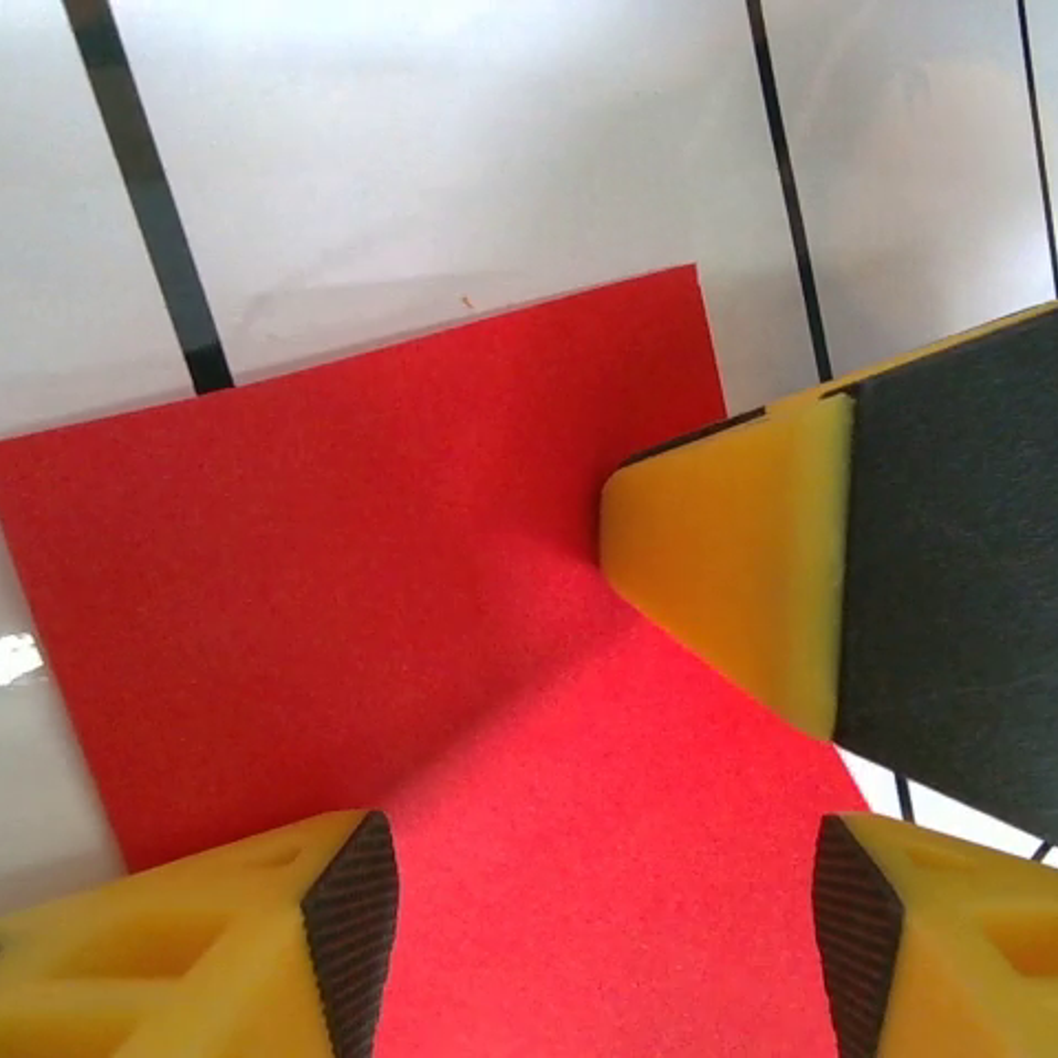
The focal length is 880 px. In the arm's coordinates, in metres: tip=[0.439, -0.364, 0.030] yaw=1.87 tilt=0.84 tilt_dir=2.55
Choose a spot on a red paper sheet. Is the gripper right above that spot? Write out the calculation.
Red paper sheet: pixel (318, 594)
Spot straight below the gripper: (504, 813)
Gap right in the picture ≈ -0.025 m
Gap up in the picture ≈ 0.028 m
Picture right, in the arm's axes = (cos(yaw), sin(yaw)) = (cos(1.87), sin(1.87)) = (-0.295, 0.956)
Picture up, in the arm's axes = (-sin(yaw), cos(yaw)) = (-0.956, -0.295)
Move = gap right · picture right + gap up · picture up = -0.025 · (-0.295, 0.956) + 0.028 · (-0.956, -0.295) = (-0.019, -0.032) m
Goal = tip + move = (0.439, -0.364) + (-0.019, -0.032) = (0.420, -0.396) m
Length of the move = √((-0.019)² + (-0.032)²) = 0.037 m
Lined up (within 0.02 m)? 0.037 ≥ 0.02, so no
